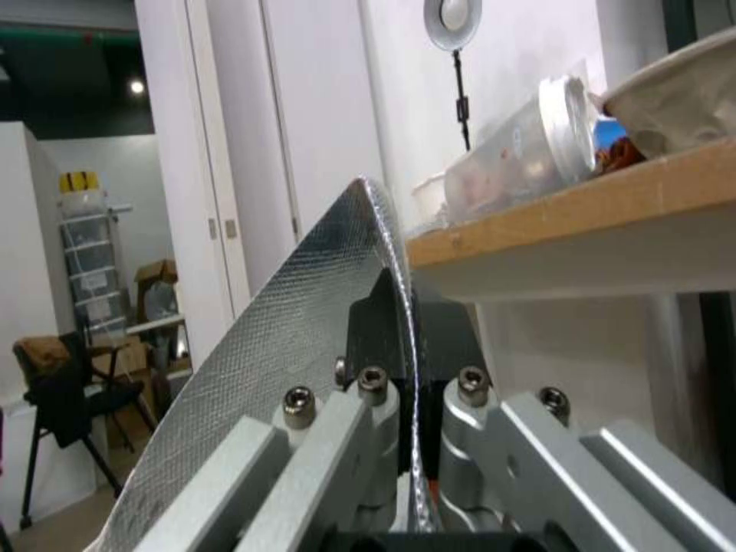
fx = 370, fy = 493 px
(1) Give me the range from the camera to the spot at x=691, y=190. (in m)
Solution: 0.16
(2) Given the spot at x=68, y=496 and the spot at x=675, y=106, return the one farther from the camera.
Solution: spot at x=68, y=496
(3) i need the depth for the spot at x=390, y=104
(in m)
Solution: 1.47
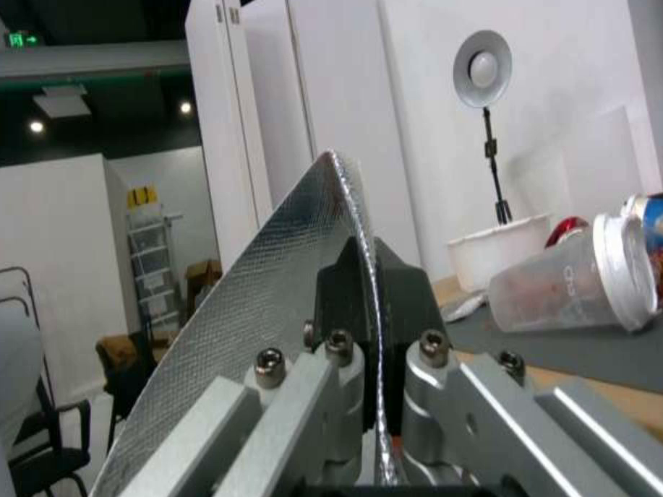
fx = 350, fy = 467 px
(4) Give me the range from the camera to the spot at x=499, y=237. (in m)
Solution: 0.67
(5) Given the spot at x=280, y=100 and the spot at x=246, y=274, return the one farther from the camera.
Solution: spot at x=280, y=100
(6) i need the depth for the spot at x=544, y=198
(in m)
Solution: 0.97
